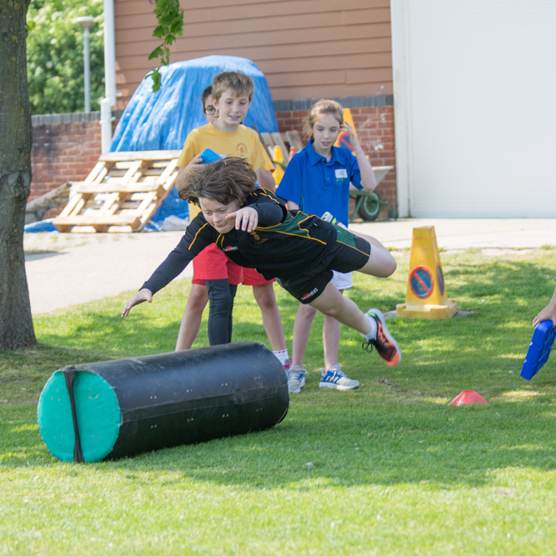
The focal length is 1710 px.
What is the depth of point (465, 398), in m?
10.26
